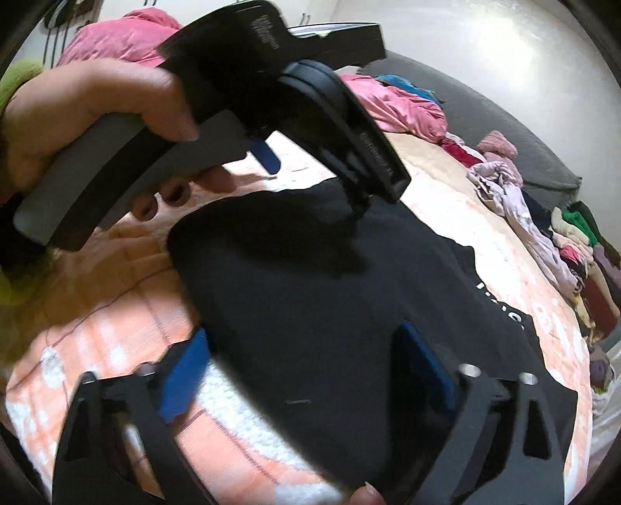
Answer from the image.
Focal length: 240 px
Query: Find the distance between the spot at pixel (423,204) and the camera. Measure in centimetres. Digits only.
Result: 34.0
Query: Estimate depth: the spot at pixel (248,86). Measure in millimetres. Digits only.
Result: 67
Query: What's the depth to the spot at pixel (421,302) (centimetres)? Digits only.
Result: 14.5
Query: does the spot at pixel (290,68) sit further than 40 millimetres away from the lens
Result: yes
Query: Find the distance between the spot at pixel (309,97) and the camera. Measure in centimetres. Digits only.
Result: 6.9
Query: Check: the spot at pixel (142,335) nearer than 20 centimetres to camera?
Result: yes
